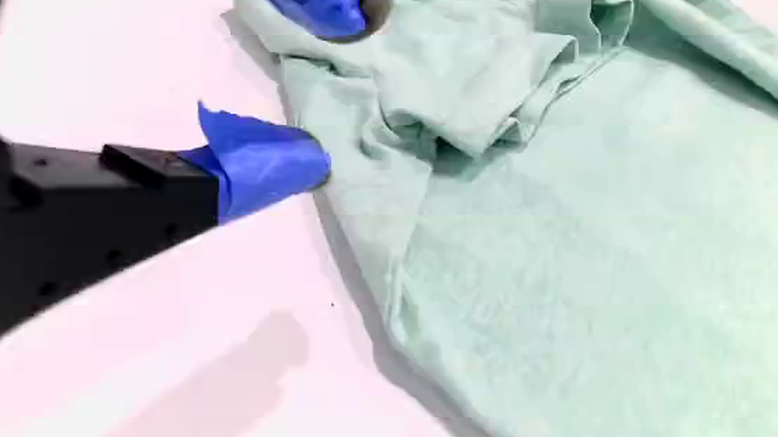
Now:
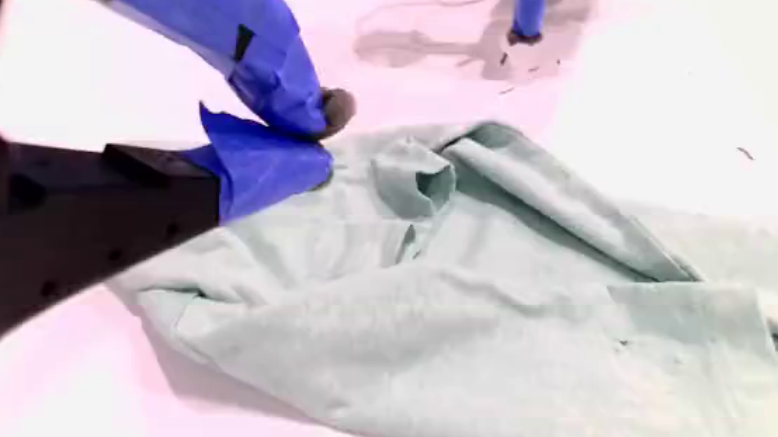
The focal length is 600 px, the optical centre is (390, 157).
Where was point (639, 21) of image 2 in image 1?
out of view
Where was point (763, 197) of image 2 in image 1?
out of view
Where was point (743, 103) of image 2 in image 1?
out of view
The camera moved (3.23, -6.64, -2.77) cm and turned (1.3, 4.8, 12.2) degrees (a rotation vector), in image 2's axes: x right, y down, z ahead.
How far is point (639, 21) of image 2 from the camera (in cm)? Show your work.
Same point in image 1: out of view, so can't triangulate
Depth by eye ≈ 39.5 cm
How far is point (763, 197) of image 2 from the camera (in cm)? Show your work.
Same point in image 1: out of view, so can't triangulate
Depth by eye ≈ 25.3 cm
